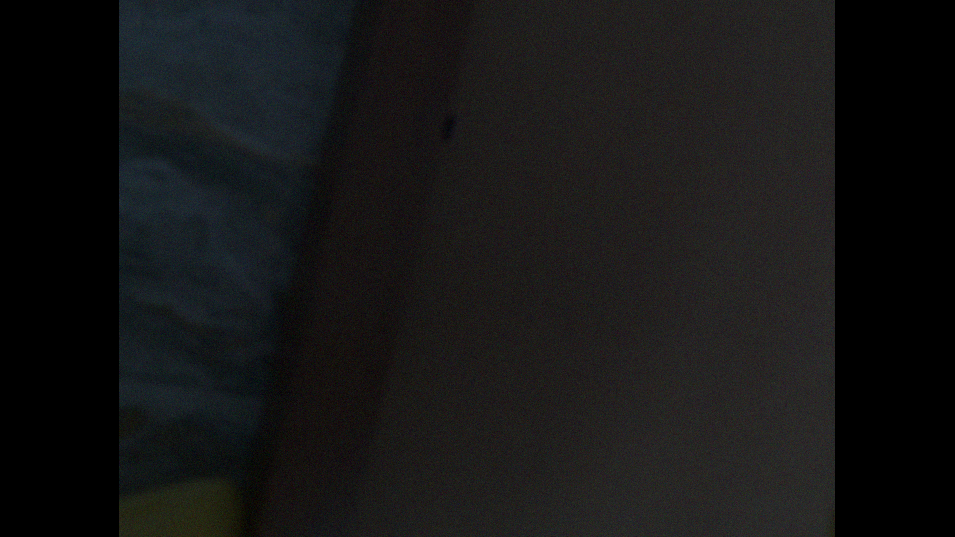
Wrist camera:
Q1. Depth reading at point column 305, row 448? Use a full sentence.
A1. Point column 305, row 448 sits 3.9 inches from the camera.

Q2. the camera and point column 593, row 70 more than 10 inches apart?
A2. Nope.

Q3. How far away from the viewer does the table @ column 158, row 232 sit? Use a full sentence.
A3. The table @ column 158, row 232 appears at a camera distance of 3.7 inches.

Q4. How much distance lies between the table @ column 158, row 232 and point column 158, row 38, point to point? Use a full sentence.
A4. Measured point to point, the table @ column 158, row 232 and point column 158, row 38 are 1.1 inches apart.

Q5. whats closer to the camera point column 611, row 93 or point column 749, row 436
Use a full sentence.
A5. Between point column 611, row 93 and point column 749, row 436, the lens is nearest to point column 611, row 93.

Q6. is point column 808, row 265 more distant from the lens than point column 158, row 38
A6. Yep.

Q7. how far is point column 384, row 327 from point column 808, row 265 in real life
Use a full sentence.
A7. The Euclidean distance from point column 808, row 265 to point column 384, row 327 measures 5.4 inches.

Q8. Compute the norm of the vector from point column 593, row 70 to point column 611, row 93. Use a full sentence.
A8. Going straight from point column 593, row 70 to point column 611, row 93 covers 0.3 inches.

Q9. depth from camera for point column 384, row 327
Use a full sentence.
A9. Along the camera's viewing axis, point column 384, row 327 is 4.1 inches out.

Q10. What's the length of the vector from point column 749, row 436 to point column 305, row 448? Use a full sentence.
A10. A straight line from point column 749, row 436 to point column 305, row 448 would be 5.1 inches long.

